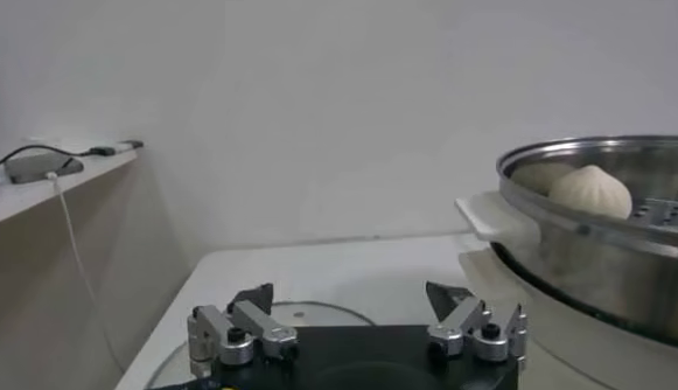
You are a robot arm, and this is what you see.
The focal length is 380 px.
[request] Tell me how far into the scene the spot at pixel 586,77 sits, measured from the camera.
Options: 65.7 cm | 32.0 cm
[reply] 65.7 cm
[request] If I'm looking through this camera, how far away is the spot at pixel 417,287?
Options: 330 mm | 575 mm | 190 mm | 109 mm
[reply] 575 mm
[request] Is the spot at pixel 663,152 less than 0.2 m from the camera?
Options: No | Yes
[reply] No
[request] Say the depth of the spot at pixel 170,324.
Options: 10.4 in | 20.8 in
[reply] 20.8 in
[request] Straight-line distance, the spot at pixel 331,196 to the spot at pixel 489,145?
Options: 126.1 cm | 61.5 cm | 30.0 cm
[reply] 30.0 cm
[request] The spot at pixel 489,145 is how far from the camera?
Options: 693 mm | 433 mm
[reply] 693 mm
